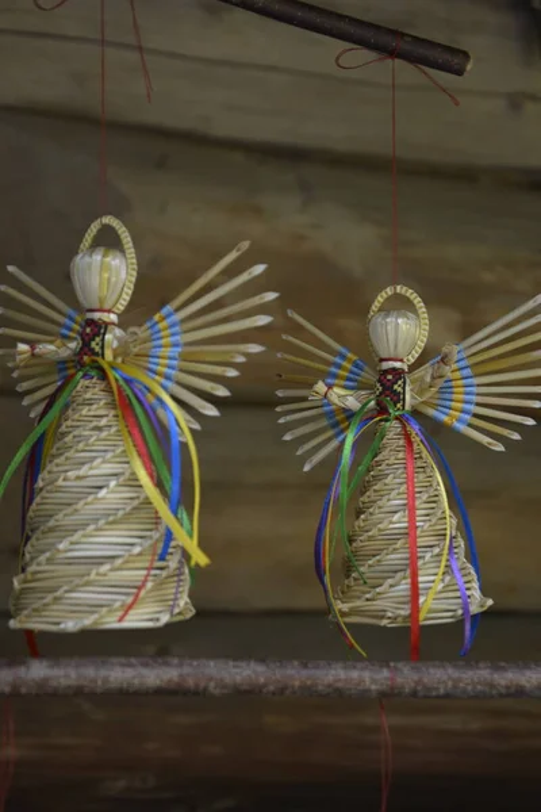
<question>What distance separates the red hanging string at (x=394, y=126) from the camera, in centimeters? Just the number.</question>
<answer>87.1</answer>
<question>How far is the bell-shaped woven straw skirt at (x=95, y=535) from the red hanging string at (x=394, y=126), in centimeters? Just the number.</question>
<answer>26.2</answer>
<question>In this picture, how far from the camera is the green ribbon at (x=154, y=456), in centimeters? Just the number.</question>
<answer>75.1</answer>
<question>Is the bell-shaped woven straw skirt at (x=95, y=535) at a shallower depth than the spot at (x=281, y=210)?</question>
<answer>yes</answer>
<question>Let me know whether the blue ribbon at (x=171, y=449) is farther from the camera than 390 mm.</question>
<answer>yes</answer>
